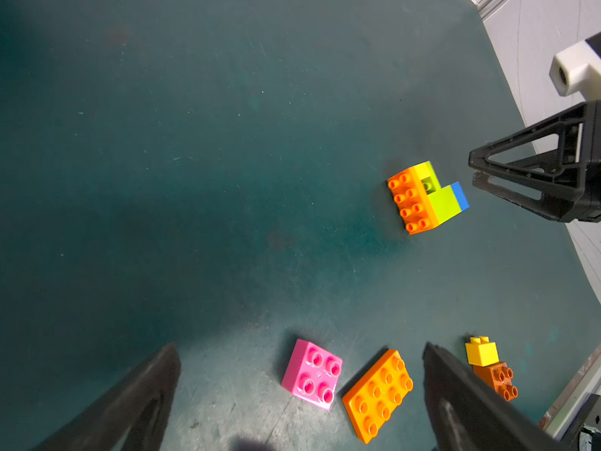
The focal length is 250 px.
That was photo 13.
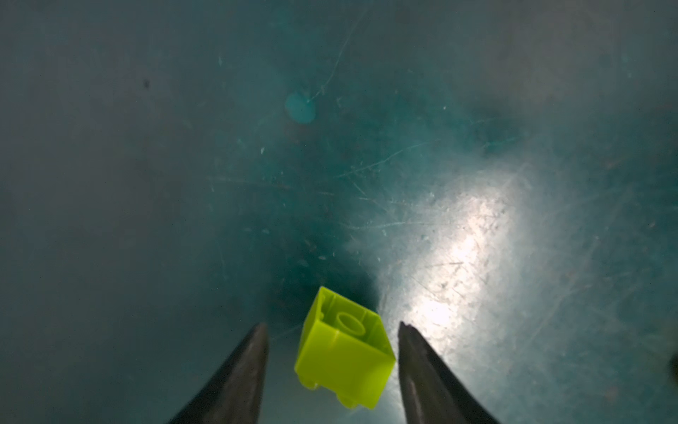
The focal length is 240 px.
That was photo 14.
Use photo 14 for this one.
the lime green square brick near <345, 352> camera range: 8 cm
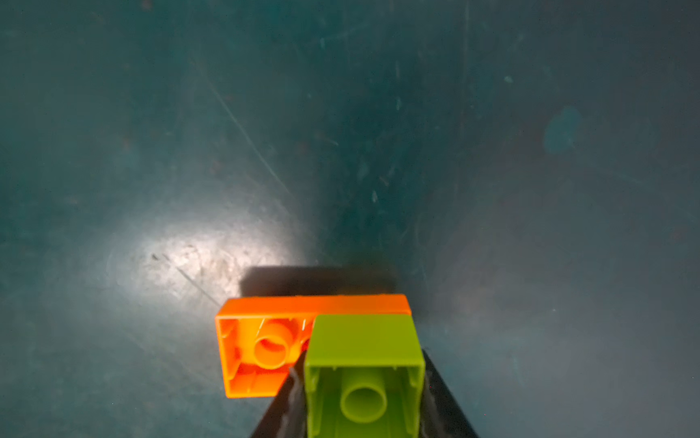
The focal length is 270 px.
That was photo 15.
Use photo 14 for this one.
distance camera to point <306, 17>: 10 cm
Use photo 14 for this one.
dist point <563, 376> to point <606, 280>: 5 cm
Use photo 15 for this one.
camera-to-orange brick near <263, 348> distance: 10 cm
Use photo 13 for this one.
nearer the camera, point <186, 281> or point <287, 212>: Point <186, 281>
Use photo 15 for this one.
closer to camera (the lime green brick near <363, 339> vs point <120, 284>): The lime green brick near <363, 339>
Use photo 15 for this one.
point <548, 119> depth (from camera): 9 cm
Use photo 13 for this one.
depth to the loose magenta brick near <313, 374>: 17 cm
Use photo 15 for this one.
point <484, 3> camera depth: 8 cm
